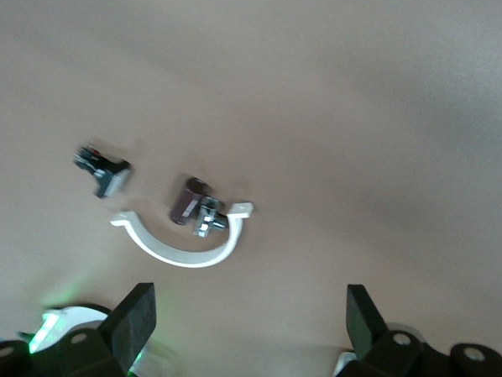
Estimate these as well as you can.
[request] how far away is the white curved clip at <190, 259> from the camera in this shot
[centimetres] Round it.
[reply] 47 centimetres
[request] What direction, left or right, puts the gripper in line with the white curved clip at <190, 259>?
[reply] Left
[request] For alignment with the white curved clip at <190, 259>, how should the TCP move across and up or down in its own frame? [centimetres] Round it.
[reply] 11 centimetres to the left / 8 centimetres down
